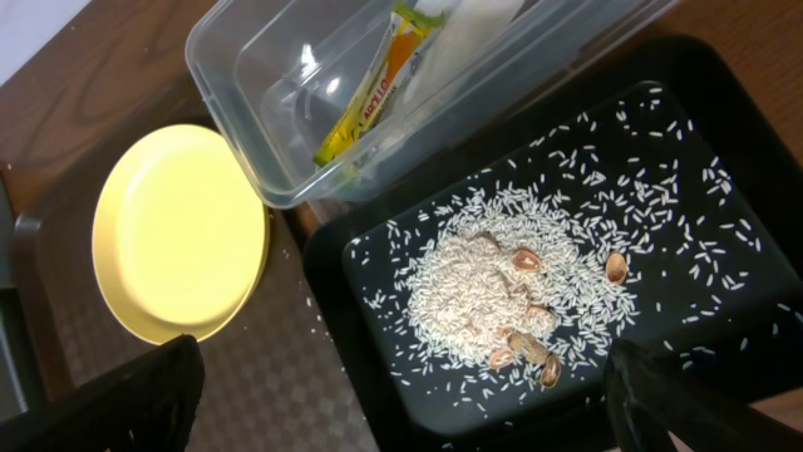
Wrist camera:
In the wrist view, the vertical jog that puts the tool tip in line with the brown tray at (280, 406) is 7.5 inches down.
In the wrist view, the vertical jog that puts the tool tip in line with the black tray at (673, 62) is 2.3 inches up.
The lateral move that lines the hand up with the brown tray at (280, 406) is 3.7 inches to the left.
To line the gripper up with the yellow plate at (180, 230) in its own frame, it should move 7.6 inches to the left and 3.2 inches down.
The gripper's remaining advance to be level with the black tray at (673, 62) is 7.5 inches.
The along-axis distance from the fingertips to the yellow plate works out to 9.8 inches.
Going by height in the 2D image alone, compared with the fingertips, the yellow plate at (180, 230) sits higher.
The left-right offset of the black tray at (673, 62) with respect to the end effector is 6.5 inches to the right.
